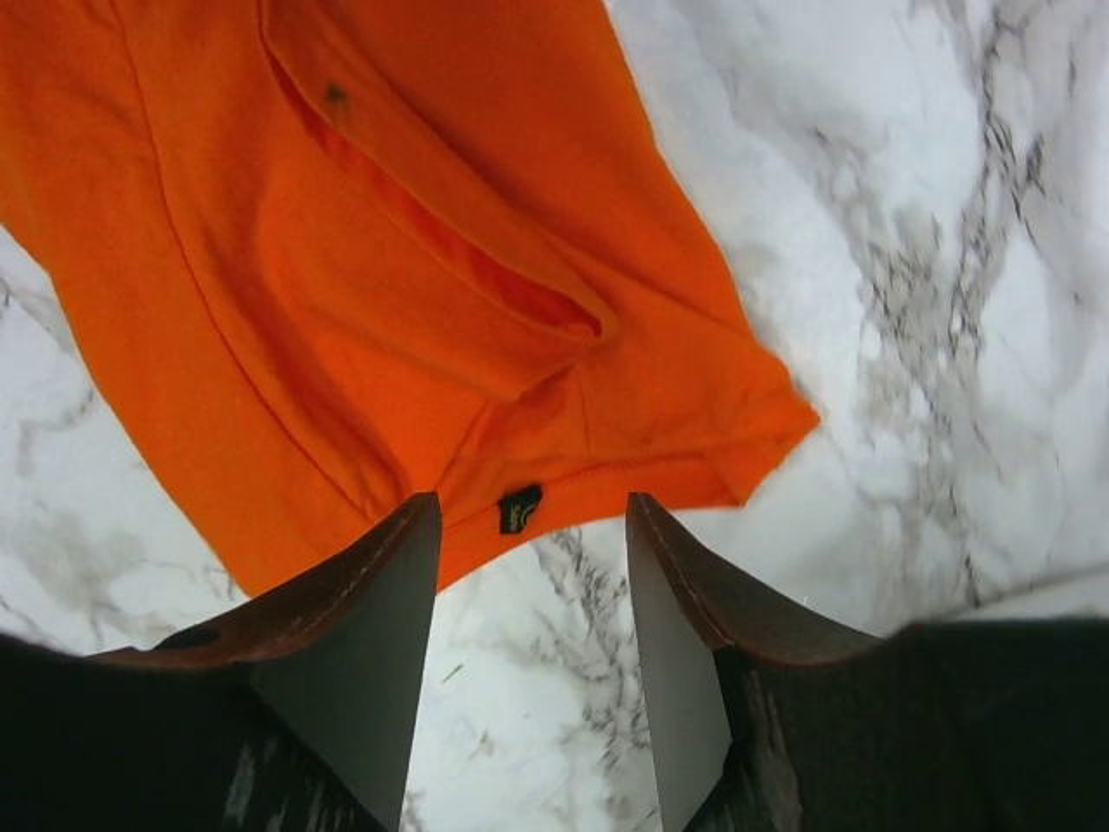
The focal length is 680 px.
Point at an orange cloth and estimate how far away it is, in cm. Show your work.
Position in the image: (375, 252)
Opposite edges: (61, 296), (735, 296)
Size in pixels = 735 - 61 = 674 px
Real size ≈ 22.4 cm
Depth = focal length * real size / size in pixels = 680 * 22.4 / 674 = 22.6 cm
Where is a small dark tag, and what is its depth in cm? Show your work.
Position in the image: (517, 507)
Opposite edges: (520, 489), (520, 533)
Size in pixels = 533 - 489 = 44 px
Real size ≈ 1.6 cm
Depth = focal length * real size / size in pixels = 680 * 1.6 / 44 = 24.7 cm
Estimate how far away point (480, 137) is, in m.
0.210
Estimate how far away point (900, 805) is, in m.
0.039
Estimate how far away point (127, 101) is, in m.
0.207
